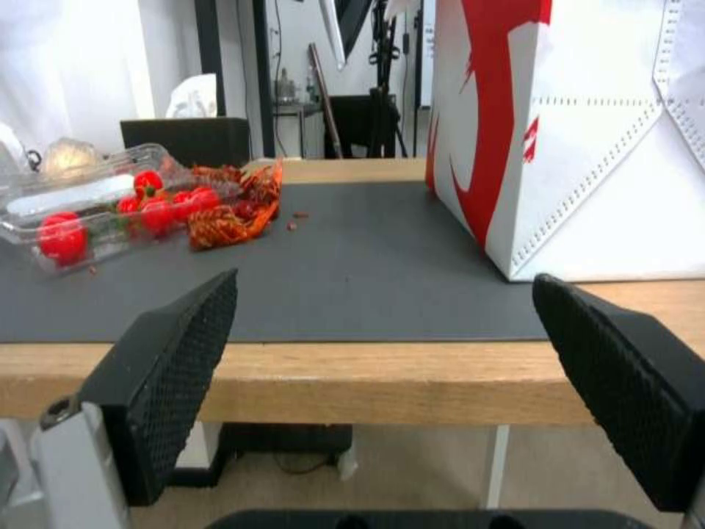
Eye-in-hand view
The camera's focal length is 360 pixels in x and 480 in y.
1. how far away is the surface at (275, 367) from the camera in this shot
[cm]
Looks like 19.0 cm.
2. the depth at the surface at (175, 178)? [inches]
Maybe 19.3 in.
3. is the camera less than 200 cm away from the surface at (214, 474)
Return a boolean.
true
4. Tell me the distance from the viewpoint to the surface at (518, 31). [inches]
It's 9.2 in away.
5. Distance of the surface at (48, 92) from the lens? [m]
About 0.803 m.
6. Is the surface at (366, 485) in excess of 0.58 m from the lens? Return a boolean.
true
